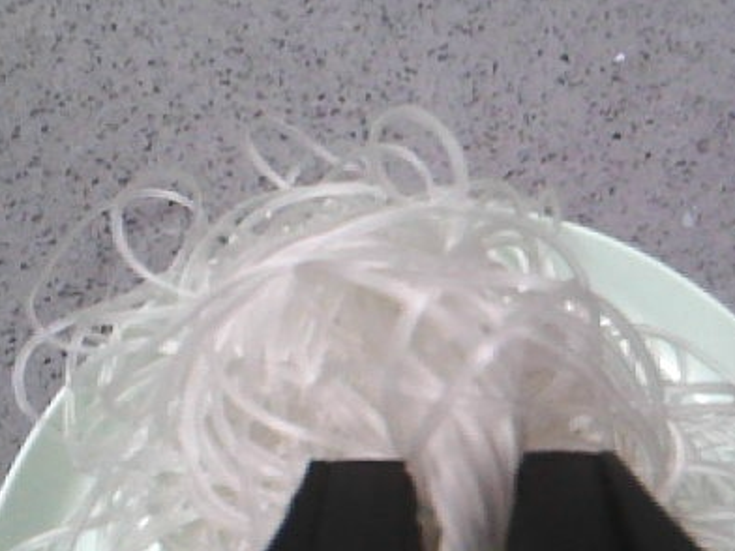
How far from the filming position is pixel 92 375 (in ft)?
0.687

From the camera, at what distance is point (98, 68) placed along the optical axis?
10.78 inches

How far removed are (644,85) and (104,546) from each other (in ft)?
0.636

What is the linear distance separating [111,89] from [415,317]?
161 millimetres

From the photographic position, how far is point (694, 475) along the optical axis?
0.201 meters

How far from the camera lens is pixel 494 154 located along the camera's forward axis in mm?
260

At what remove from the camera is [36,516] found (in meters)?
0.194

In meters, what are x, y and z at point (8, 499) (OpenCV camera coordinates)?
(-0.071, 0.045, 0.192)

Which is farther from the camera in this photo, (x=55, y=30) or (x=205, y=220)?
(x=55, y=30)

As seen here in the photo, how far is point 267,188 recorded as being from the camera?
254mm

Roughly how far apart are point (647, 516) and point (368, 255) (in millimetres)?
75

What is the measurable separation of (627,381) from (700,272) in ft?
0.356

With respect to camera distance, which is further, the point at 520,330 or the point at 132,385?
the point at 132,385

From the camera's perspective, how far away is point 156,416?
0.185m

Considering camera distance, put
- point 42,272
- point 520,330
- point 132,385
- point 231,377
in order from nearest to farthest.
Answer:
point 520,330 < point 231,377 < point 132,385 < point 42,272

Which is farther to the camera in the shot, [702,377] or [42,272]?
[42,272]

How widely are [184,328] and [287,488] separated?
5.3cm

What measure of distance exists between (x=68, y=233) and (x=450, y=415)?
0.500 ft

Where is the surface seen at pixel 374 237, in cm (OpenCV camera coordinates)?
(0.1, -0.7, 16.6)

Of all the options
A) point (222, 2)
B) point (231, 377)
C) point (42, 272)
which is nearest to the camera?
point (231, 377)

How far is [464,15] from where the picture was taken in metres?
0.286

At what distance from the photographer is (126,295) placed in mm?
228

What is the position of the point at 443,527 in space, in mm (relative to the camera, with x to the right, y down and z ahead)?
(9, 31, 113)
